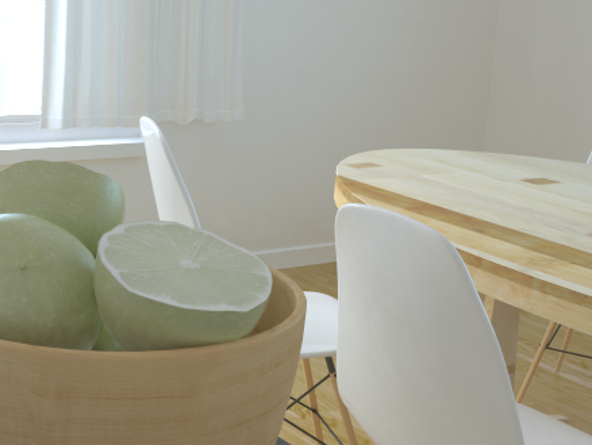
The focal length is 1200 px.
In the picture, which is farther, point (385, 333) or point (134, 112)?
point (134, 112)

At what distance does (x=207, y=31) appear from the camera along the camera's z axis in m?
4.19

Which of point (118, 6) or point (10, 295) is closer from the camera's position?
point (10, 295)

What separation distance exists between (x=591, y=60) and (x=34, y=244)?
175 inches

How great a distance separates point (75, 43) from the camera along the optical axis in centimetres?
389

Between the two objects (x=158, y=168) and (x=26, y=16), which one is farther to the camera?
(x=26, y=16)

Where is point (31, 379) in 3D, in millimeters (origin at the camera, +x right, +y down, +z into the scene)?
(-116, 69, 519)

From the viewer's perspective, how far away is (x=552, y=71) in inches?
194

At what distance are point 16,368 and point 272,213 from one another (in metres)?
4.13

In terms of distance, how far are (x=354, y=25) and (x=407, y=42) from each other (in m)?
0.29

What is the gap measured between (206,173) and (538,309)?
245cm

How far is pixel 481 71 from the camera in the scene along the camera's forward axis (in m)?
5.16

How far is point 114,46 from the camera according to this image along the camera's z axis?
3924 mm

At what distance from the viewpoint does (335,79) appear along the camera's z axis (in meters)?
4.69

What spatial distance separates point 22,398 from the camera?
0.52m

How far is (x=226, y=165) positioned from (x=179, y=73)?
47 cm

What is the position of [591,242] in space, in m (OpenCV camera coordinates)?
(0.58, 0.04, 2.38)

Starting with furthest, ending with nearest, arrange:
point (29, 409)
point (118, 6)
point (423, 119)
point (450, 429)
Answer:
point (423, 119), point (118, 6), point (450, 429), point (29, 409)

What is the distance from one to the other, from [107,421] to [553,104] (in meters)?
4.60

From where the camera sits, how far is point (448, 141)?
5.14 meters

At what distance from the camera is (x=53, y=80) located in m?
3.88

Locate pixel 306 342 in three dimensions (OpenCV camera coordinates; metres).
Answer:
(0.02, 0.25, 2.50)

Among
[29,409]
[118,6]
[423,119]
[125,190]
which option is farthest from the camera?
[423,119]
